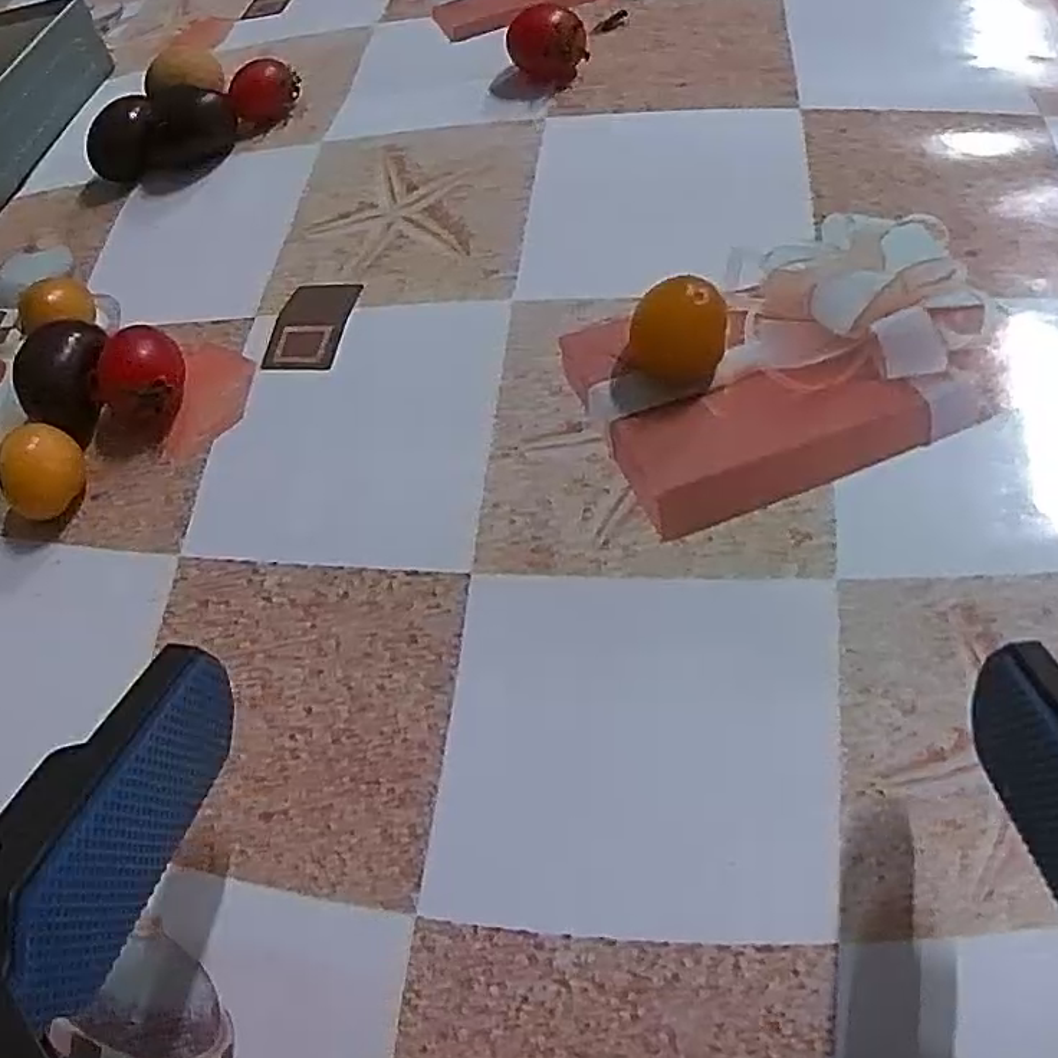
true width of the lone orange fruit	0.018 metres
nearer item, the table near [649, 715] vs the lone orange fruit	the table
